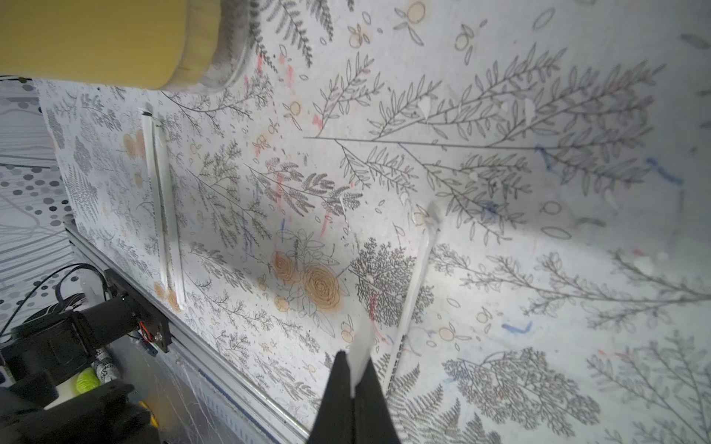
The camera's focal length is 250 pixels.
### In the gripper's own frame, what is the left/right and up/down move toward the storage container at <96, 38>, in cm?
Shift 11.9 cm to the left and 10.7 cm up.

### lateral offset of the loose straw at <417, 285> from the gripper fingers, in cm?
3.8 cm to the right.

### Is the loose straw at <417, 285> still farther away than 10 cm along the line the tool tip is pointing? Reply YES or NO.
NO.

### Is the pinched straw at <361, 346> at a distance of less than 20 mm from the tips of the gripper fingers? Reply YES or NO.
YES.

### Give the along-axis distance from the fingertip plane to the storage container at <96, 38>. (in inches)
About 2.9 in, forward only.

